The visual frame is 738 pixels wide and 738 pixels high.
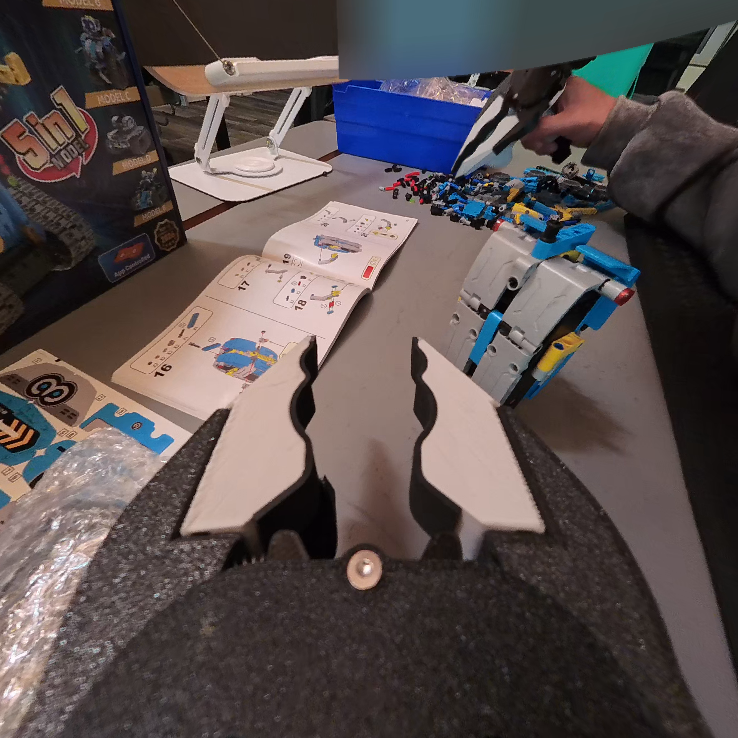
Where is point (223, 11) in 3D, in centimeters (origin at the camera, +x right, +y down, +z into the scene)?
(-14.8, -36.4, 31.5)

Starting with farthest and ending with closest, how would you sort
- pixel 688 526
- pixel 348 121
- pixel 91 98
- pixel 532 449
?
pixel 348 121
pixel 91 98
pixel 688 526
pixel 532 449

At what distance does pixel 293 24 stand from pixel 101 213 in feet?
1.113

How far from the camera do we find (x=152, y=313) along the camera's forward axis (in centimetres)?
26.5

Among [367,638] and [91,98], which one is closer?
[367,638]

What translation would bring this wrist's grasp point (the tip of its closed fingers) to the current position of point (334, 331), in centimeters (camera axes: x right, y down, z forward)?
(-2.8, -1.7, 10.0)

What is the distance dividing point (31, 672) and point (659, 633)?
0.159 meters

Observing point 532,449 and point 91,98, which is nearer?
point 532,449

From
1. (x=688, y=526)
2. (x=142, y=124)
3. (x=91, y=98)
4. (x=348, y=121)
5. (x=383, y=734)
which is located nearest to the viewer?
(x=383, y=734)

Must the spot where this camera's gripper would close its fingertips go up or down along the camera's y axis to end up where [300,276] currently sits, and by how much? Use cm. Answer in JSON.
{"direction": "up", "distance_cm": 7.1}

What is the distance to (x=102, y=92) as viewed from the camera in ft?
0.730

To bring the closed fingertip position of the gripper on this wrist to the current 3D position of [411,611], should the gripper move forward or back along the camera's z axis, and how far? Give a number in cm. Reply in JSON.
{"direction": "back", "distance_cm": 10.6}

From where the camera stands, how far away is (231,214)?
1.313 ft

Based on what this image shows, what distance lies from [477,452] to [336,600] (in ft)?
0.152

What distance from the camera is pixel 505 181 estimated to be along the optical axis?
545 mm

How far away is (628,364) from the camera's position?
26.9 centimetres

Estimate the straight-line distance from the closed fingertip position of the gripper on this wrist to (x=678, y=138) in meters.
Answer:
0.493

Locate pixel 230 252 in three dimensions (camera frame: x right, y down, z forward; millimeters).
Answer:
(-152, -127, 339)

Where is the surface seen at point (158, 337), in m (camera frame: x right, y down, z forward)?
(-0.164, -0.024, 0.242)

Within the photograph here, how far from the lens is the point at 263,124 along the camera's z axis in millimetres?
3217

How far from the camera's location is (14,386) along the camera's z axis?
0.207 m

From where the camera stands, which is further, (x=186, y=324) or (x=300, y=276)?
(x=300, y=276)

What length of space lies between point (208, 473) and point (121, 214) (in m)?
0.305

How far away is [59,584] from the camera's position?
10.6 centimetres

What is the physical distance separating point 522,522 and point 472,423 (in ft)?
0.094

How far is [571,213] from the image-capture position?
476 mm

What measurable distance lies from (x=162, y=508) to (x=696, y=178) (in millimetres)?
605
